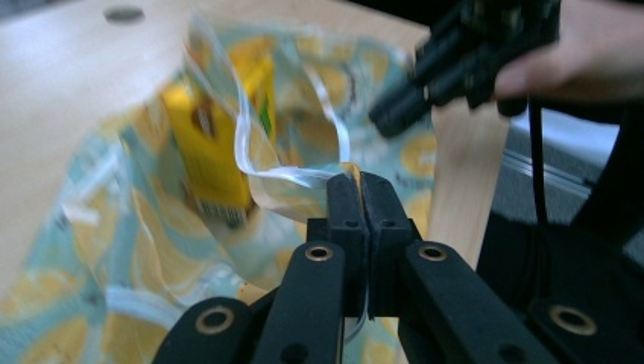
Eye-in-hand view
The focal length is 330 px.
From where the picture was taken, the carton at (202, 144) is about 192 millimeters away.
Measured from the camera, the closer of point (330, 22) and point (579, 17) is point (579, 17).
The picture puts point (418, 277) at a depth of 65 millimeters.
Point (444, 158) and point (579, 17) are 145 millimeters apart.
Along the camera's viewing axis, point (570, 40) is 204 millimeters out.
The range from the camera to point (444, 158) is 318 millimeters.
